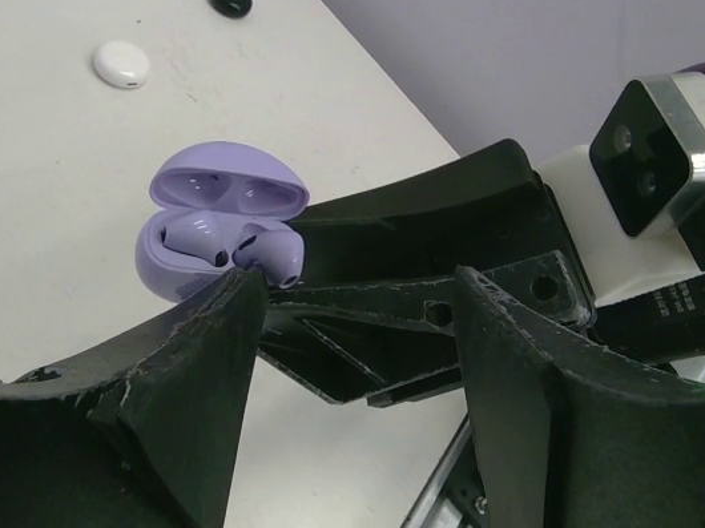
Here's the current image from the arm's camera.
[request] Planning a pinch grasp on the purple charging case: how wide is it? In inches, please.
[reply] approximately 1.2 inches
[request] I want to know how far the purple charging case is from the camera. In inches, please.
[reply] approximately 5.9 inches
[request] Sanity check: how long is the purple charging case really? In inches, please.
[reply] approximately 1.9 inches
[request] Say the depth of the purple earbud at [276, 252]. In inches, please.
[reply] approximately 6.2 inches
